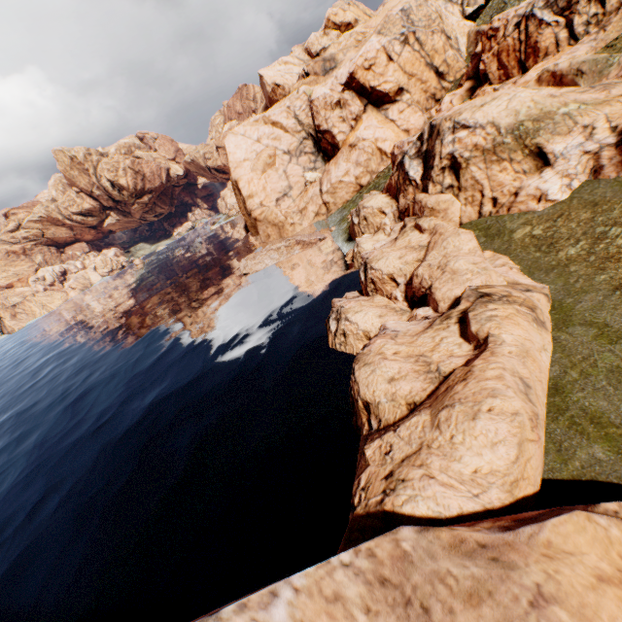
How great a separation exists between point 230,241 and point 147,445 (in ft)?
196

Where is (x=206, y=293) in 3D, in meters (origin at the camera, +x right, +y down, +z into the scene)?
(-15.75, -2.56, 46.88)

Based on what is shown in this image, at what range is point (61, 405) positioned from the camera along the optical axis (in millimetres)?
34812

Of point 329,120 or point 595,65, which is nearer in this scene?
point 595,65

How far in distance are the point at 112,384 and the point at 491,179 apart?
40.1 m

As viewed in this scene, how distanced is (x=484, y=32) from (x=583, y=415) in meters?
54.6

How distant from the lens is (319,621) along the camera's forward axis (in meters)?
5.43

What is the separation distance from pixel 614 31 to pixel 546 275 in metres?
32.1

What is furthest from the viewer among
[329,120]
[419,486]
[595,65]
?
[329,120]

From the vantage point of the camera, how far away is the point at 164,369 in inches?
1224

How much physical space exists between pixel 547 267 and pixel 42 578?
3087cm

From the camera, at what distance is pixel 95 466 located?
2245cm

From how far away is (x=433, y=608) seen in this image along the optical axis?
16.2 ft

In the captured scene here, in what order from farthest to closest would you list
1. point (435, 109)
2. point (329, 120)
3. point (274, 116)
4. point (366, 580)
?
point (274, 116)
point (329, 120)
point (435, 109)
point (366, 580)

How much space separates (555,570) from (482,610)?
1393 millimetres

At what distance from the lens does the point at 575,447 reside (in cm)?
1005

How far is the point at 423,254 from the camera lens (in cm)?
2169

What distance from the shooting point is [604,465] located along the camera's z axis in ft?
30.5

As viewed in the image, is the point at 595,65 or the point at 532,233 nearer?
the point at 532,233

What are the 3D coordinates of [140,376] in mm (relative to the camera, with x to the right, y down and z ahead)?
(-17670, 6796, 32219)

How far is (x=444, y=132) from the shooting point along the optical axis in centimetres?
2383

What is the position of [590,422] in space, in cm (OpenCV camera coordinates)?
(924, 368, 1029)

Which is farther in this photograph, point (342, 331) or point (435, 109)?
point (435, 109)
